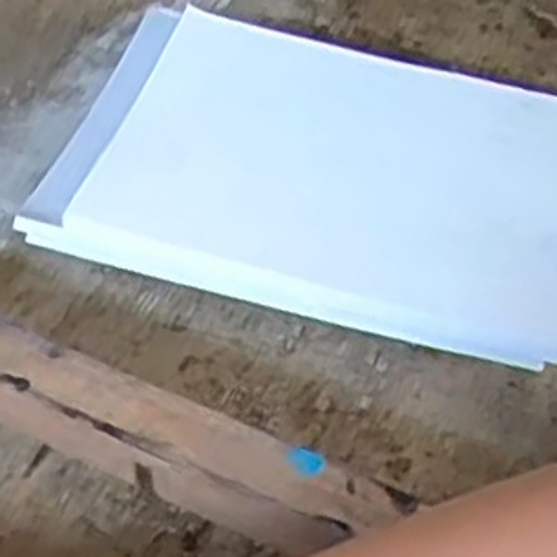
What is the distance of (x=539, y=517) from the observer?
14.36 inches

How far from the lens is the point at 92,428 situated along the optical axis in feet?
1.564

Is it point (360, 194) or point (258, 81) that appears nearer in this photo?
point (360, 194)

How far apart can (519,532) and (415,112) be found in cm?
33.3

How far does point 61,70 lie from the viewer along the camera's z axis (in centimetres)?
69.3

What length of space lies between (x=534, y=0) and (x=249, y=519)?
1.550 feet

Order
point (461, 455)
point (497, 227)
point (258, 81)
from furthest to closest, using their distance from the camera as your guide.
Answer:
point (258, 81)
point (497, 227)
point (461, 455)

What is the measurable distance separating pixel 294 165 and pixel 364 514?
0.217 m

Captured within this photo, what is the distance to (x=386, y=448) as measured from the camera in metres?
0.525

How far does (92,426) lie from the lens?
18.74 inches

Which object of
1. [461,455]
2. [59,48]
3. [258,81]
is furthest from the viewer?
[59,48]

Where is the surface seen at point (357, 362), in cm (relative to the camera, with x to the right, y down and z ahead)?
(3.9, 4.2, 56.0)

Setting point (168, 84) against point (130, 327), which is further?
point (168, 84)

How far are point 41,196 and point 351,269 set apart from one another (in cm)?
17.0

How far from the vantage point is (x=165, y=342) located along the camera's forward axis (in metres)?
0.562

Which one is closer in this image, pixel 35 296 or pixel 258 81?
pixel 35 296

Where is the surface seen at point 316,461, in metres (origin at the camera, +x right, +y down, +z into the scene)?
(0.016, 0.074, 0.457)

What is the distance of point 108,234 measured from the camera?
55.9 centimetres

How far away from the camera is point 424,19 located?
759mm

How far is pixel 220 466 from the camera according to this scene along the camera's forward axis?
1.501 ft

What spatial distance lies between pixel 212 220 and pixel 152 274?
4.6cm

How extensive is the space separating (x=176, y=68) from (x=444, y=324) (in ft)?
0.745

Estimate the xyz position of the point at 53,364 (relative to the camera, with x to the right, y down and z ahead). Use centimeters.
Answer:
(-9.8, 3.7, 48.5)
